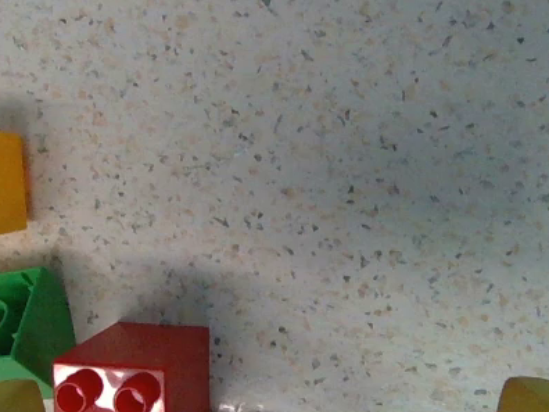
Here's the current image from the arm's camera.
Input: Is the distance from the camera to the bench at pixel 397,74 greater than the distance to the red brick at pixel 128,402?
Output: Yes.
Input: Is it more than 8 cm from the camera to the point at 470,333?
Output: Yes.
